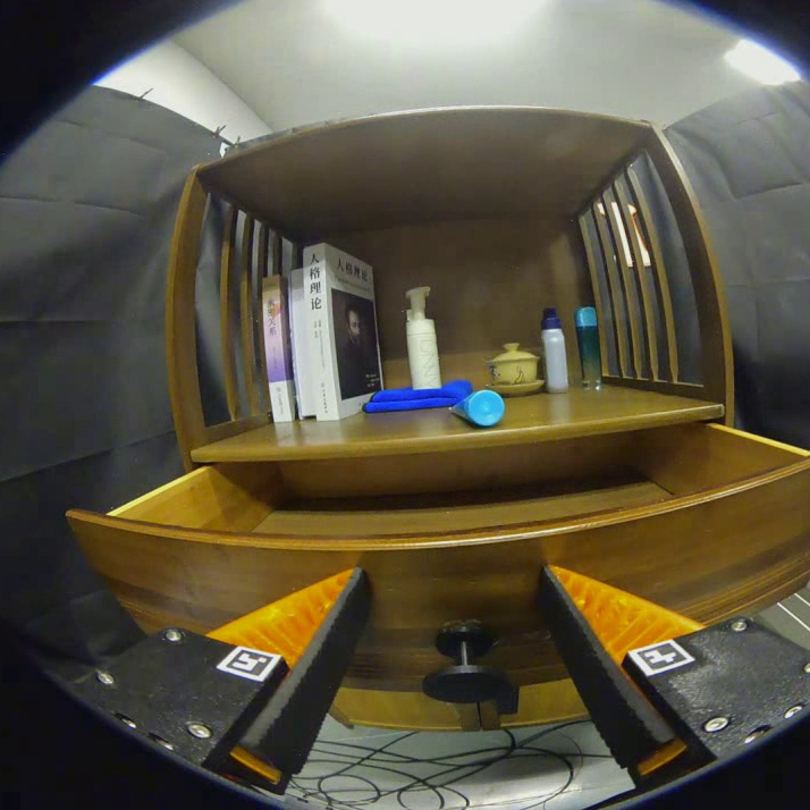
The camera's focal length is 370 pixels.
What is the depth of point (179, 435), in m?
0.300
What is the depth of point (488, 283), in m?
0.620
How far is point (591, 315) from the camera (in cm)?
53.0
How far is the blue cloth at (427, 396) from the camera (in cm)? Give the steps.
Physical span ≈ 14.9 cm
Edges: (364, 405), (471, 391)
Span in the image = √((471 - 364)² + (405 - 391)²) = 108 px
Distance = focal length × physical span / span in the image = 370 × 14.9 / 108 = 51.0 cm
